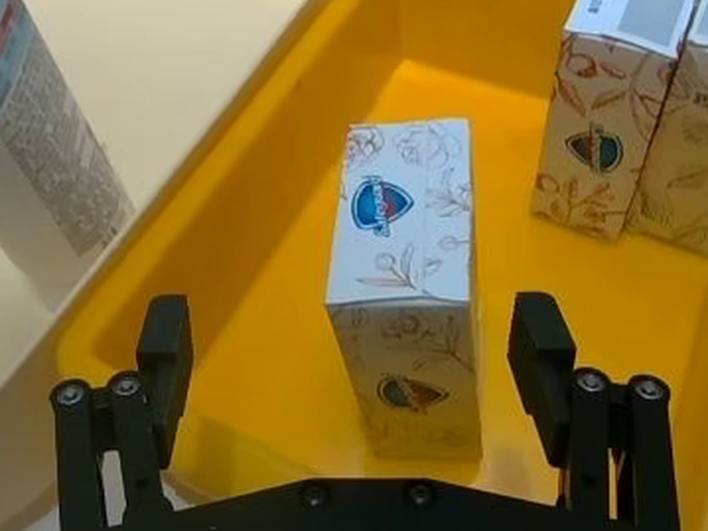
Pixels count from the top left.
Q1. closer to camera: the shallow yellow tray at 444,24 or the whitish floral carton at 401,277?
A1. It's the whitish floral carton.

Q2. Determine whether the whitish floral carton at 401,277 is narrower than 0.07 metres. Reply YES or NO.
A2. YES

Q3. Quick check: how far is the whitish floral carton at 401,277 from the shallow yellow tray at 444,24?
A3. I get 19.9 centimetres.

